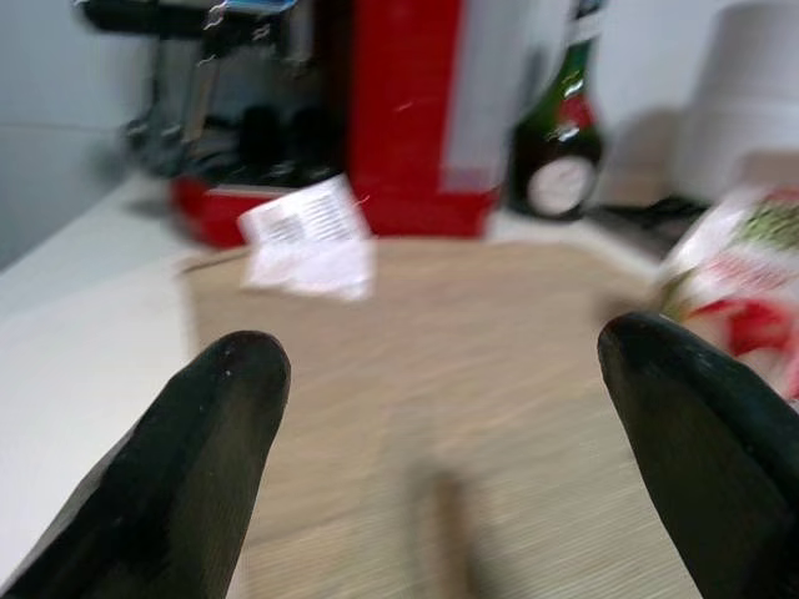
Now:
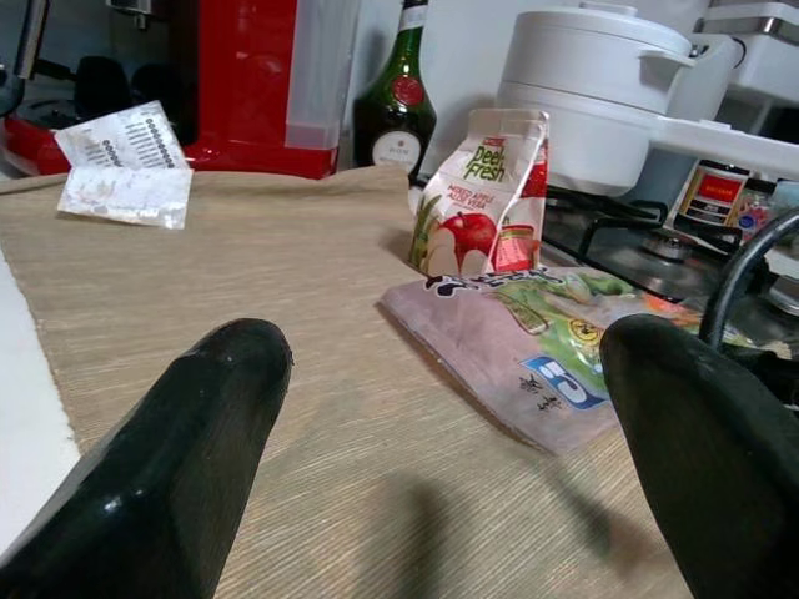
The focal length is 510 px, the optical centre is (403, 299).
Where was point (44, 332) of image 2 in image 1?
hidden
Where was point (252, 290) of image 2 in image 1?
[445, 396]
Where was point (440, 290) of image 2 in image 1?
hidden
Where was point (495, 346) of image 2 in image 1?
out of view
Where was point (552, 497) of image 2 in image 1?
out of view
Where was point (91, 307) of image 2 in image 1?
hidden
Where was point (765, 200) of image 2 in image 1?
out of view
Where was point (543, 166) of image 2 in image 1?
out of view
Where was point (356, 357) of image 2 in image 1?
[595, 530]
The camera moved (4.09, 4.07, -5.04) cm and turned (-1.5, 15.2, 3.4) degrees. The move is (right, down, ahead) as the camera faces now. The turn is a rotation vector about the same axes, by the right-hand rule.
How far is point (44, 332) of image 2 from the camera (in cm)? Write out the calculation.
In image 1: hidden, so can't triangulate
Estimated depth ≈ 19.5 cm
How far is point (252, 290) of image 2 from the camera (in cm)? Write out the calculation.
In image 1: (445, 396)
Lens distortion: small
Without the rotation = (445, 396) rotated by (1.5, -15.2, -3.4) degrees = (314, 385)
Shift in y = 385 − 290 = 95 px
Pixels from centre = 385 − 299 = 86 px
Depth = (focal length × move down − pixels from centre × move ahead) ÷ shift = (510 × 4.07 − 86 × (-5.04)) ÷ 95 = (2075.7 − (-433.44)) ÷ 95 = 2509.14 ÷ 95 = 26.4 cm
